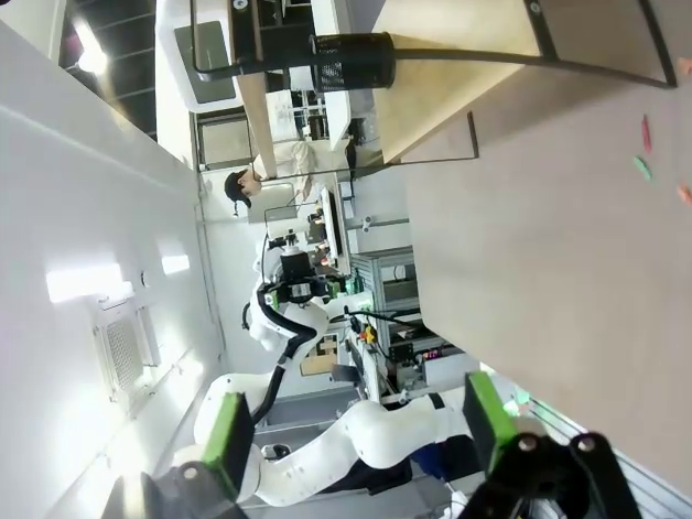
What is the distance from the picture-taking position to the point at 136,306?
308.3cm

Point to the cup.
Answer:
(349, 61)

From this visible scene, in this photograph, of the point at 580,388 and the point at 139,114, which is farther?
the point at 139,114

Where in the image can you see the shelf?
(454,62)

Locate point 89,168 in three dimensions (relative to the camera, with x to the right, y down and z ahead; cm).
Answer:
(-187.1, -67.9, 241.9)

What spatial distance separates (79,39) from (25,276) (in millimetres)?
5086

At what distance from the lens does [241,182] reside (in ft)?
8.187

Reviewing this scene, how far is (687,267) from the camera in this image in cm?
25.0

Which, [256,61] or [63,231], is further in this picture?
[63,231]

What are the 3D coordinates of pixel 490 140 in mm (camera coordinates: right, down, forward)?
(222, -184, 562)

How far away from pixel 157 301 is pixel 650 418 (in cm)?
400.3

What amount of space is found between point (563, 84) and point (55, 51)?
6747 mm

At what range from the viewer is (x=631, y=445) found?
318mm

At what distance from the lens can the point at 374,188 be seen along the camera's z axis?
10.317ft

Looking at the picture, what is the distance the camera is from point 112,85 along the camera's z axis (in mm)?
4673

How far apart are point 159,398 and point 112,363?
0.913 metres

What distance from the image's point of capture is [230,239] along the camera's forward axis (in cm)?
576.2

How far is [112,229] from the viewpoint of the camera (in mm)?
2781

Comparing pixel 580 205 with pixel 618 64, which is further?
pixel 580 205
